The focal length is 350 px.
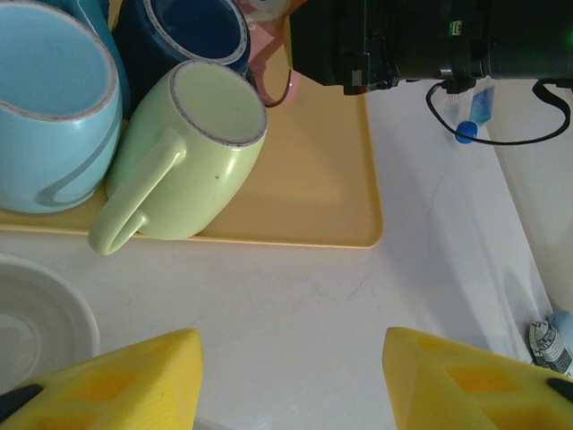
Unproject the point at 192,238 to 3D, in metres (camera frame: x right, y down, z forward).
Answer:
(-0.072, 0.018, 0.269)

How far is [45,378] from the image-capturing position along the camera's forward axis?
66mm

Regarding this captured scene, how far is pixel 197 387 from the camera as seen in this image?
91 mm

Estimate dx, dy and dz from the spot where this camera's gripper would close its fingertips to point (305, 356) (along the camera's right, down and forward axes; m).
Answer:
(0.015, 0.090, 0.216)

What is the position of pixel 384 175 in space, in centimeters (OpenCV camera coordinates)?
(12.2, -4.9, 44.2)

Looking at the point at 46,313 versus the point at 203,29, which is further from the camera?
the point at 203,29

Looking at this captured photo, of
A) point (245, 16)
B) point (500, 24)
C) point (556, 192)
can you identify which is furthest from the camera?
point (556, 192)

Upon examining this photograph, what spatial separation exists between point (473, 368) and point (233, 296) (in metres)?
0.232

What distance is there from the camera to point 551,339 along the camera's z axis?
532mm

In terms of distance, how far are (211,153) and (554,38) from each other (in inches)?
6.80

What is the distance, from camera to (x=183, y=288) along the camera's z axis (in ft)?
0.862

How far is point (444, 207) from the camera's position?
0.504 meters

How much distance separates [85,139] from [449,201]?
48.9cm

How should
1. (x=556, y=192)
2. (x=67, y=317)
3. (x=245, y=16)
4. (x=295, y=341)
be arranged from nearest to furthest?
(x=67, y=317) < (x=245, y=16) < (x=295, y=341) < (x=556, y=192)

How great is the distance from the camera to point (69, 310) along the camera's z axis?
0.139m

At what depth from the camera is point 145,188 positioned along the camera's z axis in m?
0.177

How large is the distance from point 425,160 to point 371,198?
155 mm

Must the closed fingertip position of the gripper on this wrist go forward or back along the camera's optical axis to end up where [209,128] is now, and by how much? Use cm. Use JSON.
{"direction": "forward", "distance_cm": 8.5}

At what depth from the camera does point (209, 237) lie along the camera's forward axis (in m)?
0.275

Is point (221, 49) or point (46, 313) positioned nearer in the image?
point (46, 313)

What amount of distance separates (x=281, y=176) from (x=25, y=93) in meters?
0.225

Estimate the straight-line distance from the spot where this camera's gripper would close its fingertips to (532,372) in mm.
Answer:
53

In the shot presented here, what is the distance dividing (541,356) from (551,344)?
0.024m

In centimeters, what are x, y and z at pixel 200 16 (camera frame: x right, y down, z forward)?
(-5.7, -13.0, 22.9)

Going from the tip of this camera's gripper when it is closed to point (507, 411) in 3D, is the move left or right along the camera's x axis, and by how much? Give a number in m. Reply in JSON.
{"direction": "right", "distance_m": 0.035}

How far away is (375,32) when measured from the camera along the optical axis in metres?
0.208

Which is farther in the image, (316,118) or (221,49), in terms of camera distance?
(316,118)
